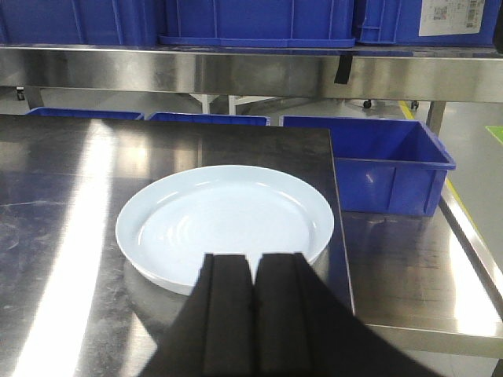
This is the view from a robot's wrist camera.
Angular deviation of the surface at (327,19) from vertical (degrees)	5
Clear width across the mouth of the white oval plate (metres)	0.168
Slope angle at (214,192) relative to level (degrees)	6
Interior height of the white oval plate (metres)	0.018
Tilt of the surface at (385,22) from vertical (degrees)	7
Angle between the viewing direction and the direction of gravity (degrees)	60
